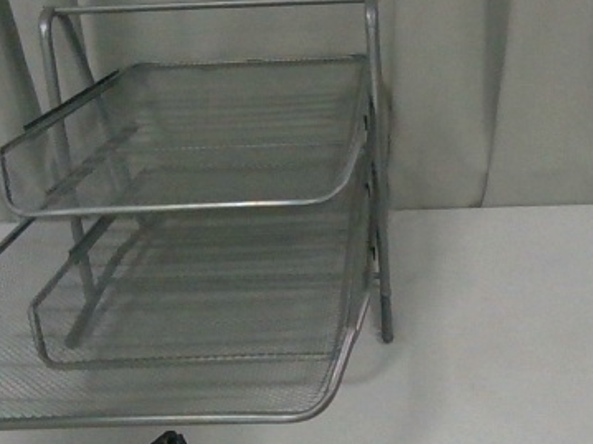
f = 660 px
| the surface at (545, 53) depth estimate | 0.664 m |
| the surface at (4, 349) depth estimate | 0.455 m |
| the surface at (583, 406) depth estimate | 0.456 m |
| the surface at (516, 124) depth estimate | 0.706 m |
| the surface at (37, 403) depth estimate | 0.405 m |
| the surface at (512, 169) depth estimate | 0.737 m |
